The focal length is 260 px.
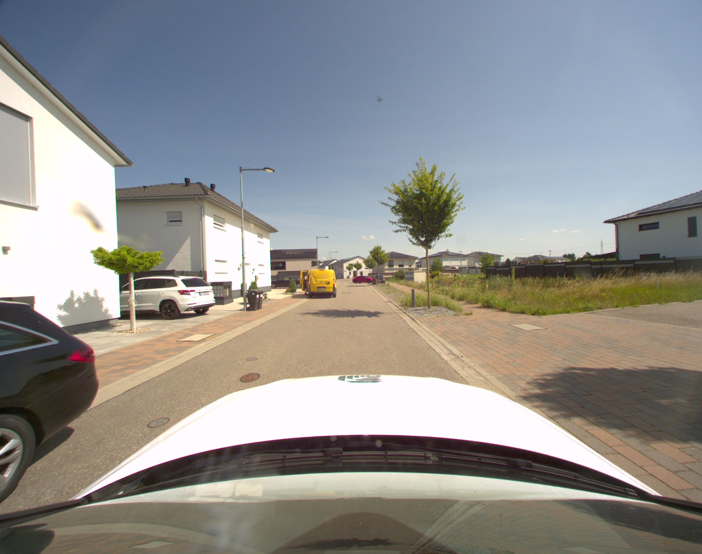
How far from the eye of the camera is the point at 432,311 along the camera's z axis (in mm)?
10144

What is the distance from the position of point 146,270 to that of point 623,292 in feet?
55.4

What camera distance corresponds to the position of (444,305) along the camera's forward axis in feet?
37.8

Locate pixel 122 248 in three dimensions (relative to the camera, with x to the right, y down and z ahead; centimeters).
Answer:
(-642, -73, 721)

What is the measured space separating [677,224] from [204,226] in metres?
38.8

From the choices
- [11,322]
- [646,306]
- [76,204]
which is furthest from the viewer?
[646,306]

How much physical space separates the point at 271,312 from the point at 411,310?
5869 mm

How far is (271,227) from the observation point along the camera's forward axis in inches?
927

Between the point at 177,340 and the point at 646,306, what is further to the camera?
the point at 646,306

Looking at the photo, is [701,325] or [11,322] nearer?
[11,322]

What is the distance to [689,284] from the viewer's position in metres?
11.9

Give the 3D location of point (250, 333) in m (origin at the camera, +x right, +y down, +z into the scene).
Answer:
(-2.89, 1.58, 7.22)

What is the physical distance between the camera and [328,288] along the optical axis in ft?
59.3

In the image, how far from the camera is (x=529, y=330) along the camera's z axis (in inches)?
253

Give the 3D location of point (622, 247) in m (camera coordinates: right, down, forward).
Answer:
(28.18, -2.90, 27.81)

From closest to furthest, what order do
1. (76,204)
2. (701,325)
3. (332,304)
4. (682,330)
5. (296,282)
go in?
(682,330) → (701,325) → (76,204) → (332,304) → (296,282)

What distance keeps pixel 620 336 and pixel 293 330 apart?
7.65 m

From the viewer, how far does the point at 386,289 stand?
2595 centimetres

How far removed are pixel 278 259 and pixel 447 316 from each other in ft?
217

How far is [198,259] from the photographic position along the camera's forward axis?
47.6 ft

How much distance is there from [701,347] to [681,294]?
839 centimetres

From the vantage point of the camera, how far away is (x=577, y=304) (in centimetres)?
873

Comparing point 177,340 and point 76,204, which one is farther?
point 76,204
